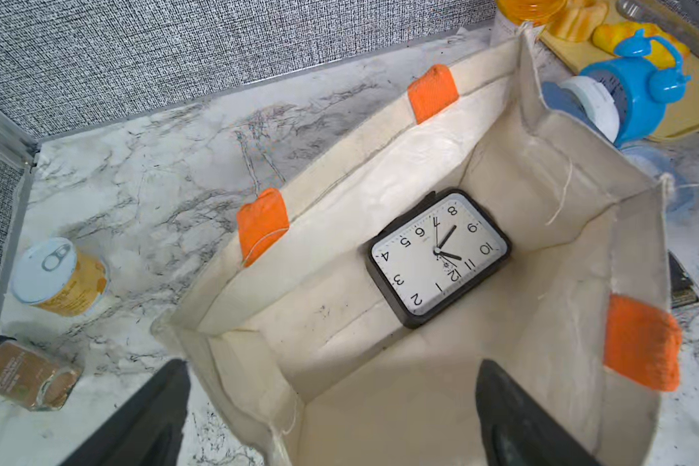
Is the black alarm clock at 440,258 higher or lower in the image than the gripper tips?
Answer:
In the image, the black alarm clock at 440,258 appears higher than the gripper tips.
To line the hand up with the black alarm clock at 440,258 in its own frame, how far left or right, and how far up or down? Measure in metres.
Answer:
Go 0.138 metres right and 0.169 metres down.
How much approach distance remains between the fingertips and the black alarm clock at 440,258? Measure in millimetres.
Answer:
Estimated 261 millimetres.
